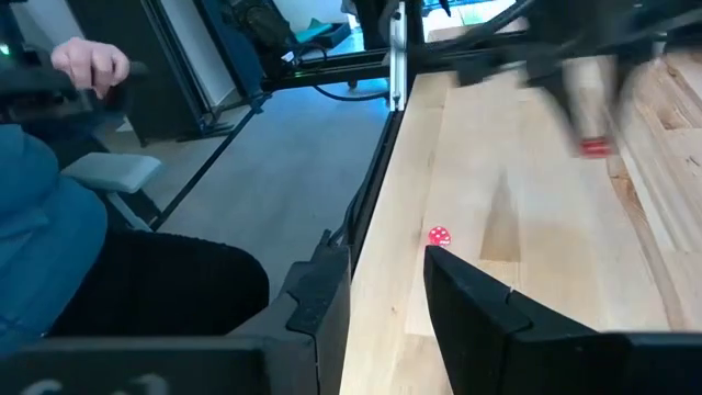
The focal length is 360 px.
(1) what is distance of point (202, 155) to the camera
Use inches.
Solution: 89.3
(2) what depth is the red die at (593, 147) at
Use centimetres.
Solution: 27.7
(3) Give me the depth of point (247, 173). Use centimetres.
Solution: 198.7
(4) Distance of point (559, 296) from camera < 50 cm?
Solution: Yes.
